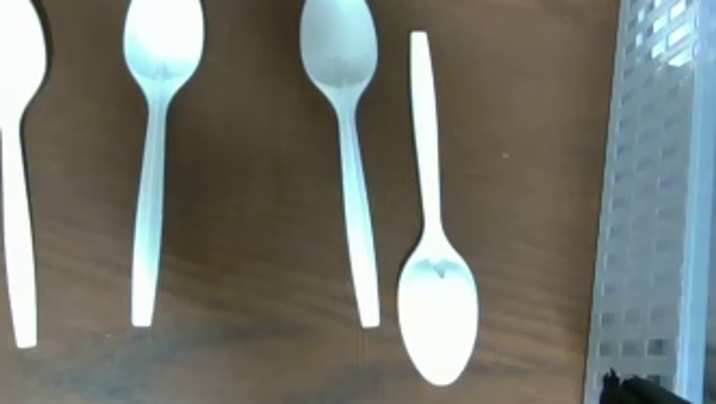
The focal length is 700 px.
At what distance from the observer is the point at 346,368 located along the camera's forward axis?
316 mm

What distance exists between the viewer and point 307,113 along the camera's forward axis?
13.21 inches

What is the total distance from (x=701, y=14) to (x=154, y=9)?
233 millimetres

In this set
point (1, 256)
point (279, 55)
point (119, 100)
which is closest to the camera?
point (1, 256)

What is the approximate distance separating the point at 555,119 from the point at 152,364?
0.227 meters

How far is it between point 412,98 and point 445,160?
0.034 m

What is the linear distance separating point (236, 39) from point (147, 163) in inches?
2.95

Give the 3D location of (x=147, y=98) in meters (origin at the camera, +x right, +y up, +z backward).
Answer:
(-0.098, 0.048, -0.316)

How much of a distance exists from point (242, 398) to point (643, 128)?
0.215 metres

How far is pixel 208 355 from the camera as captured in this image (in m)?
0.304

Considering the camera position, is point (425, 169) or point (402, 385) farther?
point (425, 169)

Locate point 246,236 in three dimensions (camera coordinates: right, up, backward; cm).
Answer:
(-5.1, -1.6, -31.8)

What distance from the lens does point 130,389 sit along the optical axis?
294 millimetres

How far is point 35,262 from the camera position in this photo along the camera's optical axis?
294 mm

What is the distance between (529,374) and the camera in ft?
1.097

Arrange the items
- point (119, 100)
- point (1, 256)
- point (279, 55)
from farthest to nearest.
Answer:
point (279, 55), point (119, 100), point (1, 256)

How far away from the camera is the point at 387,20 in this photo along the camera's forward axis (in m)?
0.355

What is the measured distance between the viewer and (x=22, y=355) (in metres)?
0.286

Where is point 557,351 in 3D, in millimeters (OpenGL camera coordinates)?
(90, -68, -340)

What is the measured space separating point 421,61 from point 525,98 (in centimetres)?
5.5

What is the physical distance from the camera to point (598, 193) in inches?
14.20

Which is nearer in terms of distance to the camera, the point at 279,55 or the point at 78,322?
the point at 78,322

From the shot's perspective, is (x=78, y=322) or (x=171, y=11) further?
(x=171, y=11)
